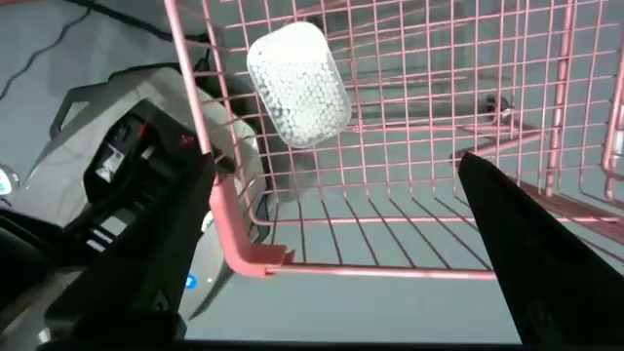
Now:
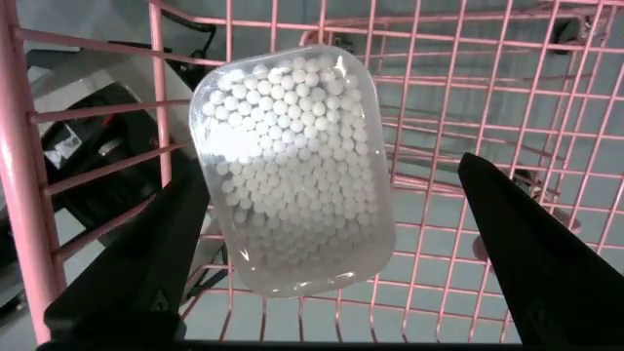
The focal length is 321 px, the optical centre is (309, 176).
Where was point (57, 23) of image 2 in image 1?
[76, 66]
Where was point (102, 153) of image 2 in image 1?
[143, 160]
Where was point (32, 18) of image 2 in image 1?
[56, 66]
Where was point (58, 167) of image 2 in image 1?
[109, 180]
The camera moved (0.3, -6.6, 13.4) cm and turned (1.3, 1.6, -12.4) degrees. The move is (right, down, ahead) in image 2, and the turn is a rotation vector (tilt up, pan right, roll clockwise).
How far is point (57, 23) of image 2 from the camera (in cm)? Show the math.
In image 1: (76, 66)
Lens distortion: small
Without the rotation = (76, 66) rotated by (-1.3, -1.6, 12.4) degrees = (93, 23)
Disparity in x = 93 − 57 = 36 px
Pixels from centre = 93 − 309 = -216 px
Depth = (focal length × move right − pixels from centre × move ahead) / disparity = (321 × 0.3 − (-216) × 13.4) / 36 = (96.3 − (-2894.4)) / 36 = 2990.7 / 36 = 83.1 cm
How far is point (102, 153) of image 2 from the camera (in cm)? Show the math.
In image 1: (143, 160)
Lens distortion: small
Without the rotation = (143, 160) rotated by (-1.3, -1.6, 12.4) degrees = (139, 130)
Disparity in x = 139 − 102 = 37 px
Pixels from centre = 139 − 309 = -170 px
Depth = (focal length × move right − pixels from centre × move ahead) / disparity = (321 × 0.3 − (-170) × 13.4) / 37 = (96.3 − (-2278)) / 37 = 2374.3 / 37 = 64.2 cm
